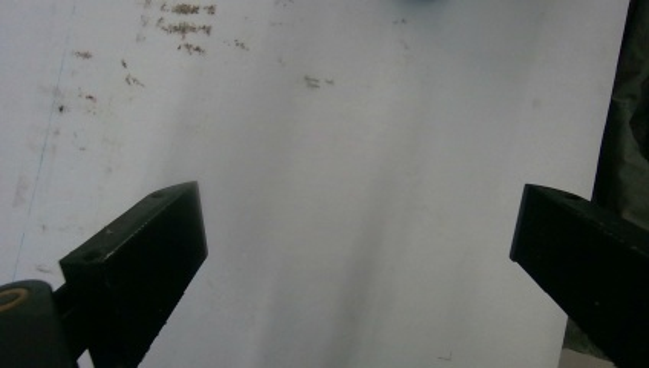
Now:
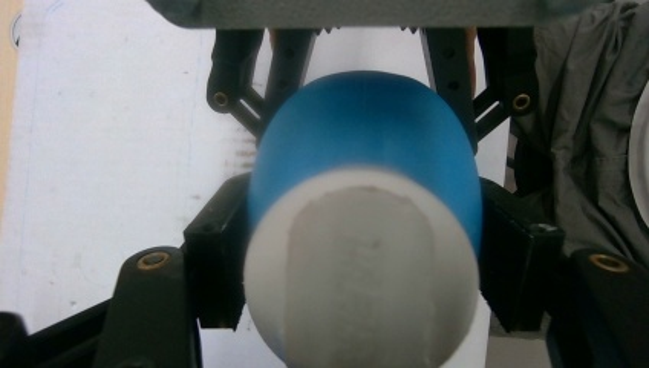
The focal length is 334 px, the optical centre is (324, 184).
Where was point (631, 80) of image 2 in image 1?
out of view
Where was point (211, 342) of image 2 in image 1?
hidden
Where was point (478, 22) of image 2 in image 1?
moved
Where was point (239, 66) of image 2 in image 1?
moved
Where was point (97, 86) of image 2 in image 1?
out of view
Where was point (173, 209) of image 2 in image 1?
[38, 73]
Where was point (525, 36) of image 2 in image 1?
moved
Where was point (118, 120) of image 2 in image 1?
out of view
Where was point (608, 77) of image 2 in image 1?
out of view
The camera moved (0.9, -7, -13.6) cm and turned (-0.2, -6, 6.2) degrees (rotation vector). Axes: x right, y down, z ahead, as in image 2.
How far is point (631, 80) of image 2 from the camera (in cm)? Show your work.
Match in image 1: out of view, so can't triangulate
Depth ~ 38.7 cm
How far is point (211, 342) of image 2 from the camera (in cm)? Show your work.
Match in image 1: hidden, so can't triangulate
Depth ~ 32.5 cm
